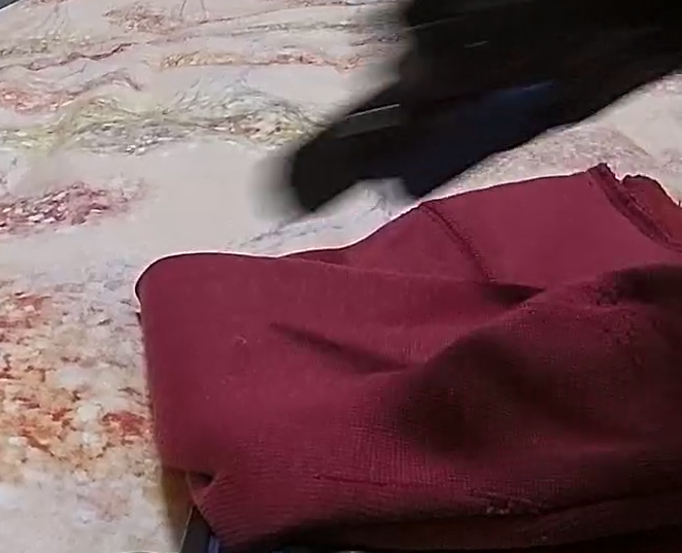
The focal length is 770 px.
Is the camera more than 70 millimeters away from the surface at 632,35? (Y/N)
Y.
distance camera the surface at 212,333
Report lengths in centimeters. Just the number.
20.1
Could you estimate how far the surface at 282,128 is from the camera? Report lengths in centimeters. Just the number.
49.1
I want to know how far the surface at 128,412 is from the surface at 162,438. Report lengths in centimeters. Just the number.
3.1
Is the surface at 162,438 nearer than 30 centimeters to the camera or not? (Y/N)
Y.
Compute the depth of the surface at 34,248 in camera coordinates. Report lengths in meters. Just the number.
0.302
